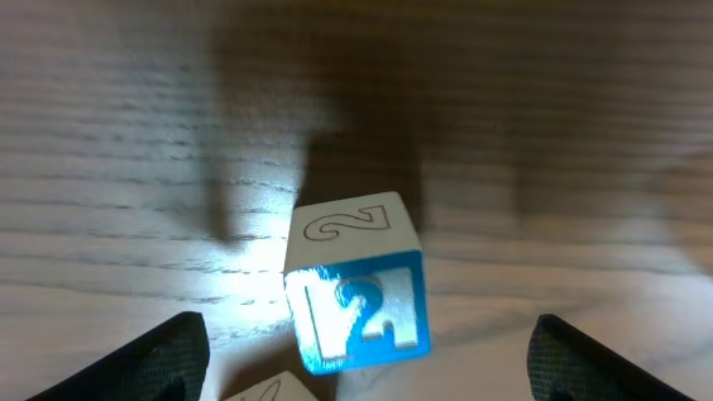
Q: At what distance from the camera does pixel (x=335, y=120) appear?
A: 4.0in.
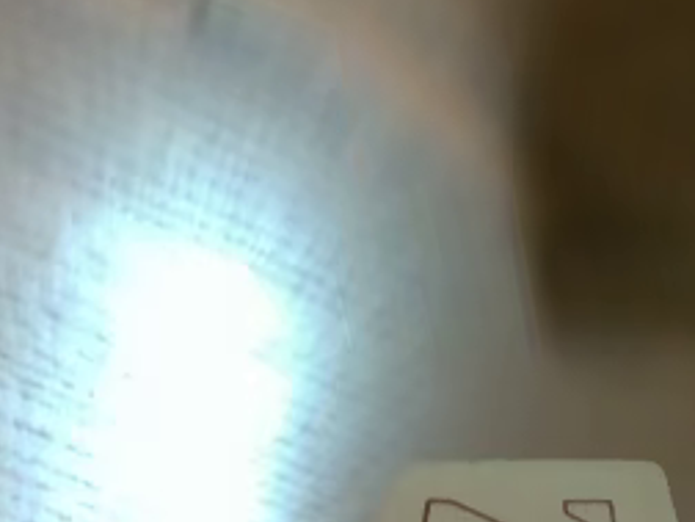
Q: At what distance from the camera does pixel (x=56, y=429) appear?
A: 6.2in.
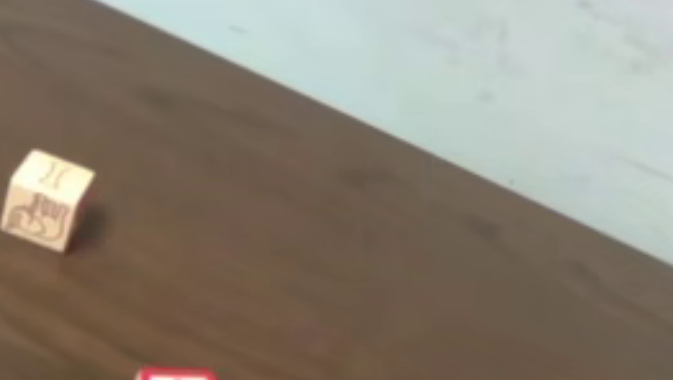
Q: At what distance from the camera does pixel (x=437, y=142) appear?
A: 25.2in.
